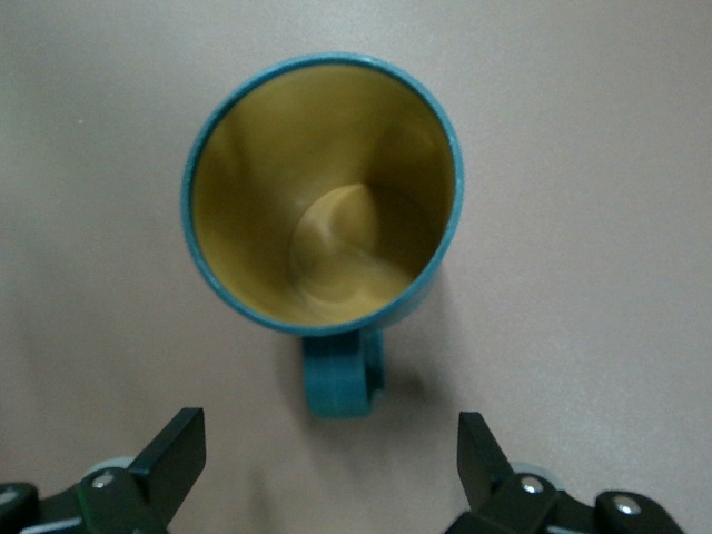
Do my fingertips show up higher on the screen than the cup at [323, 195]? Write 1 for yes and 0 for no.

0

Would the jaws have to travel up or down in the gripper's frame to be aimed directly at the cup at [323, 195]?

up

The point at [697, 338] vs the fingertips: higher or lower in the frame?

higher

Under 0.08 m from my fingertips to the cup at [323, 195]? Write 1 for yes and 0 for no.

0

